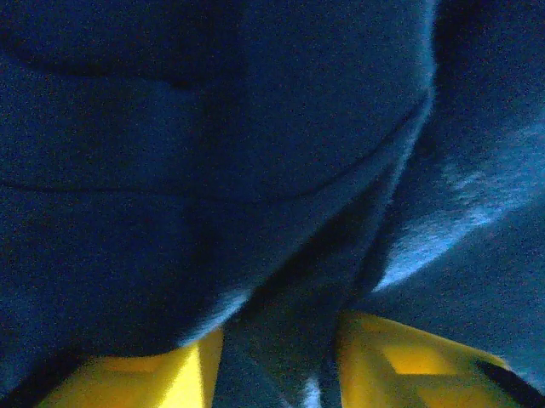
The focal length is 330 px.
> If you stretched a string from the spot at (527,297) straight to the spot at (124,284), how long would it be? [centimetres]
I get 11.9 centimetres.
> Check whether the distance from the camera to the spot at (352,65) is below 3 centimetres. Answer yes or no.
no
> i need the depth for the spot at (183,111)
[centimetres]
That's 6.4 centimetres.
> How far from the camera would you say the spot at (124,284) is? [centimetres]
Around 7.0 centimetres.
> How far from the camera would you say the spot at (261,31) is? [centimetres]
6.0 centimetres or so.
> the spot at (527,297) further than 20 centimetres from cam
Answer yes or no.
no
